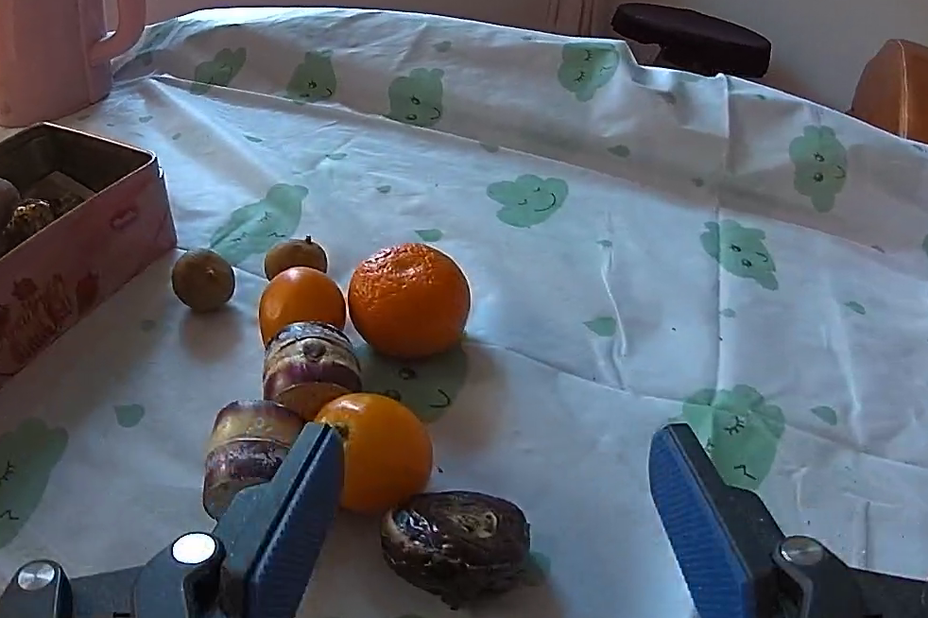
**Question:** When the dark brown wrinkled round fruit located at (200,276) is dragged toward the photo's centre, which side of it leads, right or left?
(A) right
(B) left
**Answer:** A

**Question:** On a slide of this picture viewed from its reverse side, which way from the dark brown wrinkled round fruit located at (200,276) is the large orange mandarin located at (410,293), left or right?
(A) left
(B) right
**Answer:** A

